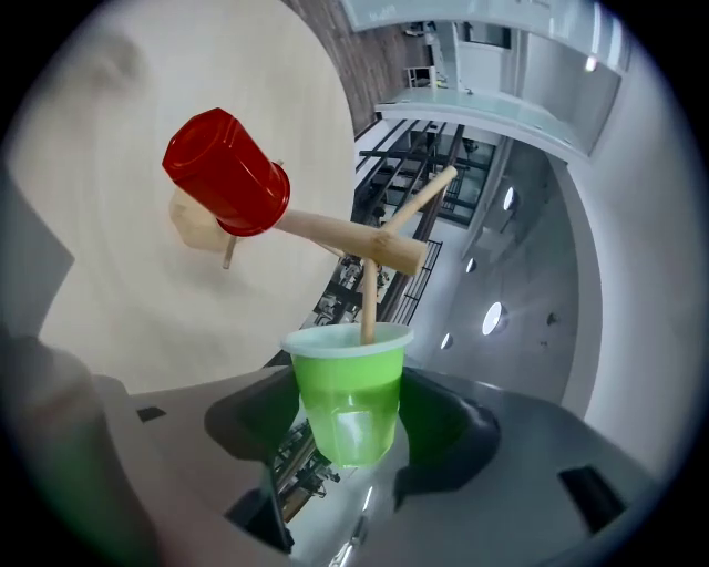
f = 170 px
[request] Find the distance between the mug tree near [342, 234] and the camera. [m] Just the number.
[reply] 0.102
[request] Find the distance between the point at [332, 145] and the camera. [m] Just the number.
[reply] 0.386
[request] Find the distance between the point at [315, 146] and the camera. [m] Just the number.
[reply] 0.346
[request] Find the distance between the point at [306, 165] and the camera. [m] Just the number.
[reply] 0.355
[request] Find the distance between the point at [308, 302] and the camera. [m] Just the number.
[reply] 0.591
